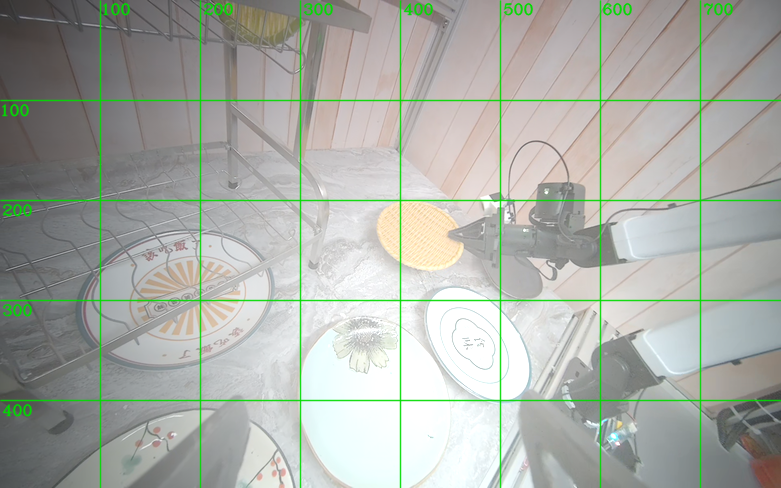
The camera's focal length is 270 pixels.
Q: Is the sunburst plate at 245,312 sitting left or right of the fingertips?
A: Left.
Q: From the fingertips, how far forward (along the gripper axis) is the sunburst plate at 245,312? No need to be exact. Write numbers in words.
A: Twenty-three centimetres.
